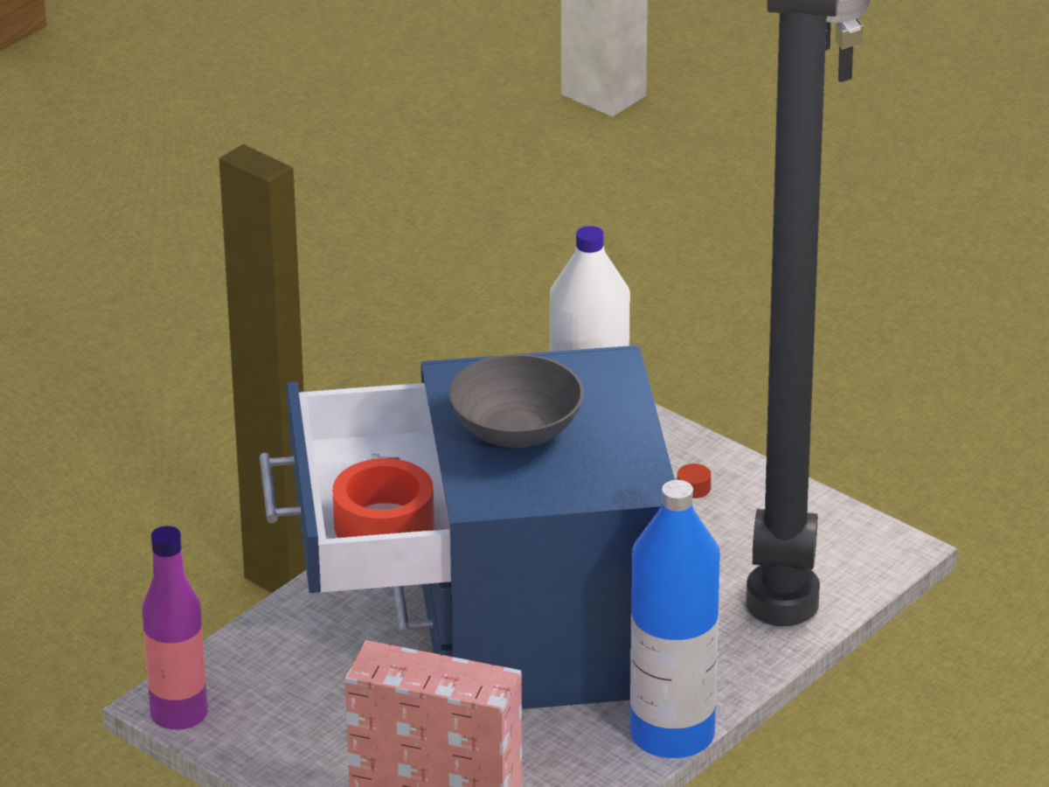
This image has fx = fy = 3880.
Distance from the bottle at (173, 638) to the spot at pixel (616, 526)?
[A] 0.7 m
[B] 0.3 m
[C] 0.5 m

[C] 0.5 m

Compute the depth of the bottle at (173, 638) in camera coordinates.
[A] 2.8 m
[B] 3.9 m
[C] 1.3 m
[D] 1.9 m

[B] 3.9 m

Along the viewing direction, how far away is the cap at (696, 478)?
[A] 4.3 m
[B] 2.3 m

[A] 4.3 m

Compute the norm of the vector from the cap at (696, 478) to the spot at pixel (138, 664).
[A] 1.4 m
[B] 0.7 m

[A] 1.4 m

What distance separates the bowl at (516, 399) from the camera?
[A] 4.0 m
[B] 2.4 m

[A] 4.0 m

I'm checking: the spot at pixel (386, 769) further than 1.5 m from the camera?
[A] Yes
[B] No

[A] Yes

farther from camera: the spot at pixel (288, 469) or the spot at pixel (616, 526)?
[A] the spot at pixel (616, 526)
[B] the spot at pixel (288, 469)

[B] the spot at pixel (288, 469)

Now determine: the spot at pixel (782, 311) or the spot at pixel (915, 17), which is farther from the camera?
[A] the spot at pixel (782, 311)
[B] the spot at pixel (915, 17)

[B] the spot at pixel (915, 17)

